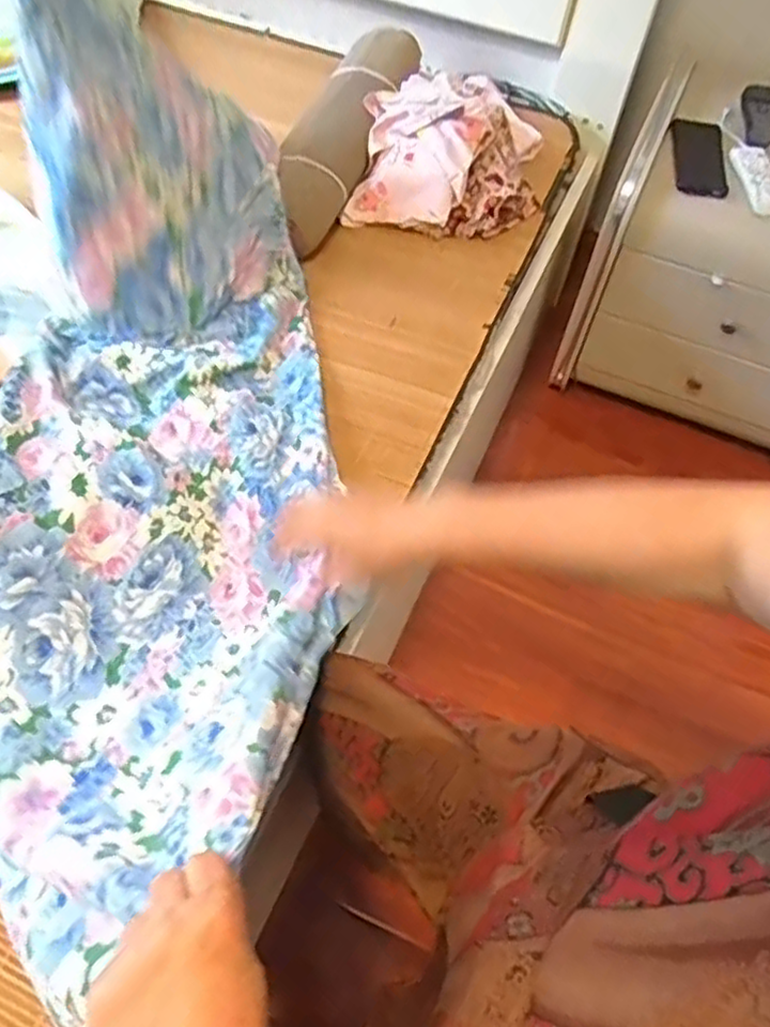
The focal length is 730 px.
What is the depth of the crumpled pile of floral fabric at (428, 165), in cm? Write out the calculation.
Opposite edges: (345, 204), (538, 204)
Real size ≈ 29.4 cm
Size in pixels = 538 - 345 = 193 px
Distance = focal length * real size / size in pixels = 730 * 29.4 / 193 = 111.2 cm
